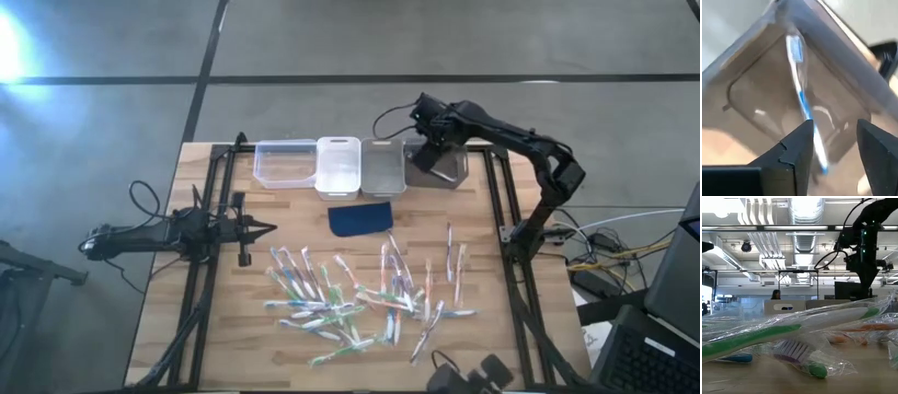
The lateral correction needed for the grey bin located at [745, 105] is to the left.
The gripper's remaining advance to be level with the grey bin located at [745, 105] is 103mm.
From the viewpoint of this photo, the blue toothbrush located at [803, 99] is 222mm away.
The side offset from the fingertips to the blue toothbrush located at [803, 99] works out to 33mm left.
